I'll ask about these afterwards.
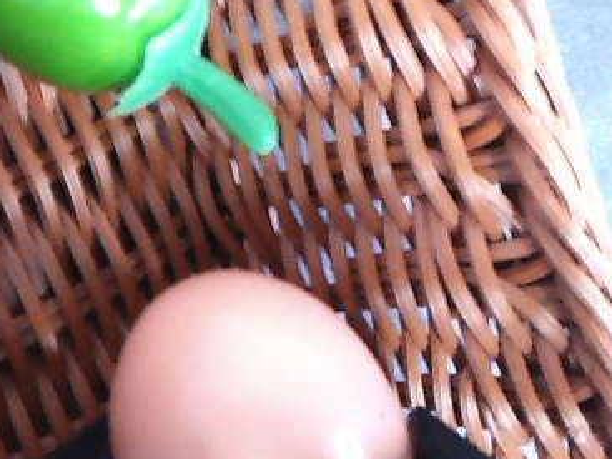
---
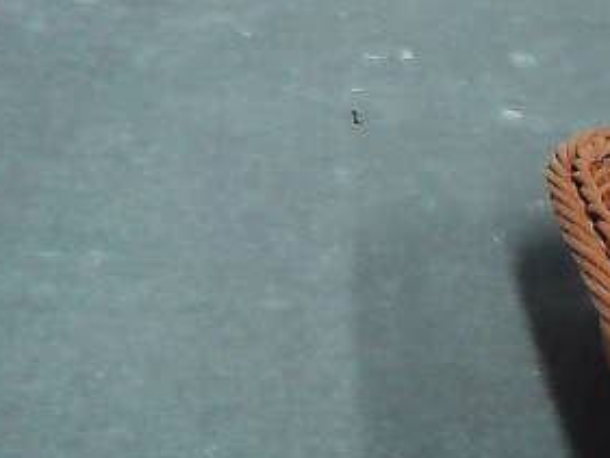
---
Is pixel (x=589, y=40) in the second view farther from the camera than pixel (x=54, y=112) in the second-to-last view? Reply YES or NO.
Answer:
YES
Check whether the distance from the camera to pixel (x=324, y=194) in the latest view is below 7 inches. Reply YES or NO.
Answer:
NO
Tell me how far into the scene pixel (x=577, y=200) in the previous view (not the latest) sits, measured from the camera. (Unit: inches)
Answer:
4.2 inches
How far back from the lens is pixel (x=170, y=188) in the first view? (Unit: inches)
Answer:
5.3 inches
